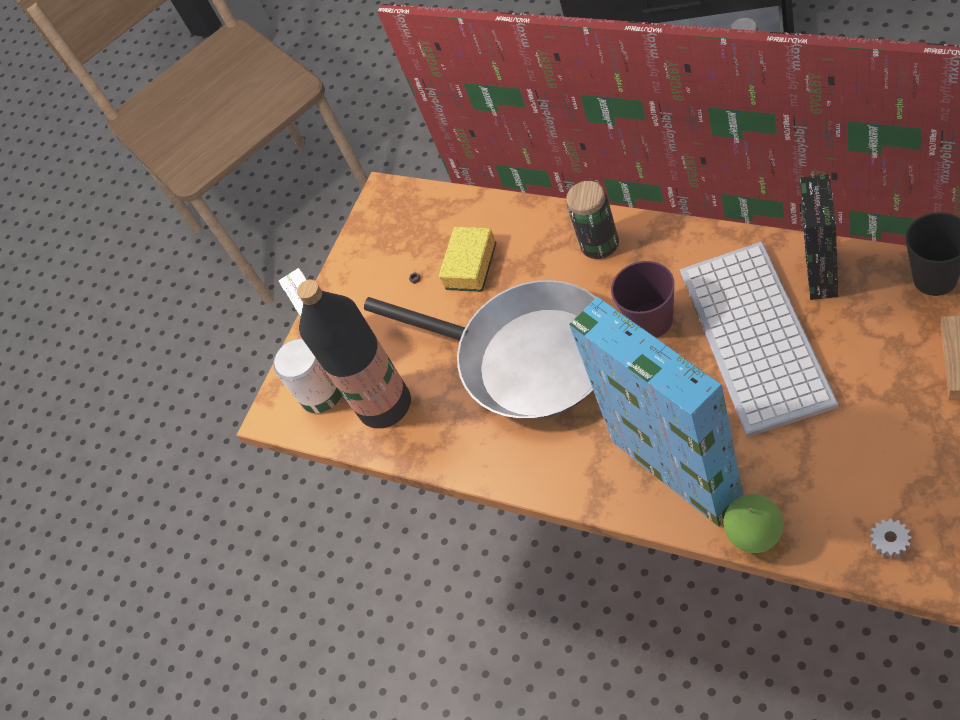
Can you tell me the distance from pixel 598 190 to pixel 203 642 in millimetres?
1470

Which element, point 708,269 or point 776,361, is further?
point 708,269

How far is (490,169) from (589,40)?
464 millimetres

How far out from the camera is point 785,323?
171.4 centimetres

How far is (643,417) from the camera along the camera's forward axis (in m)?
1.497

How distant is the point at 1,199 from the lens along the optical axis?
11.946 ft

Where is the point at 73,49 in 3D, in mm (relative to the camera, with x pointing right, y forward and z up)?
(-951, 2809, 727)

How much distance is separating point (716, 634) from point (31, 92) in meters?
2.818

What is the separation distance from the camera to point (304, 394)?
1.816 meters

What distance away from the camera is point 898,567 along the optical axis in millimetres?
1507

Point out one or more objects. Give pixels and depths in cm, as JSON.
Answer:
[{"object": "jar", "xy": [592, 219], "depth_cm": 179.4}, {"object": "gear", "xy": [894, 532], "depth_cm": 151.6}]

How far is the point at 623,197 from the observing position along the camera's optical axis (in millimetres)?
2255

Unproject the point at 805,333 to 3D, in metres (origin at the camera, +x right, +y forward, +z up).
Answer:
(0.462, 1.703, 0.038)

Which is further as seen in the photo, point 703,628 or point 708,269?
point 703,628

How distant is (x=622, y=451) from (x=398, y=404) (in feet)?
1.132

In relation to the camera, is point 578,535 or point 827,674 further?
point 578,535

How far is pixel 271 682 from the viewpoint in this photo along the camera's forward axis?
101.15 inches

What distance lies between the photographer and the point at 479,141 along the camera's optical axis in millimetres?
2270
